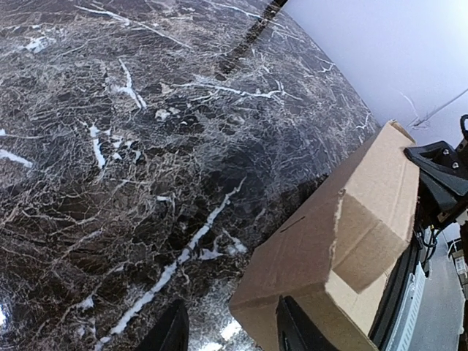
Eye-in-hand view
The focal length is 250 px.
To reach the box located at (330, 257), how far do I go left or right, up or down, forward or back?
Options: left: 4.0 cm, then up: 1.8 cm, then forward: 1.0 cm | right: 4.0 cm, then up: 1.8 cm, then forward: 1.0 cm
right: 4.0 cm, then up: 1.8 cm, then forward: 1.0 cm
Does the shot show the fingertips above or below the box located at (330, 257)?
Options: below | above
below
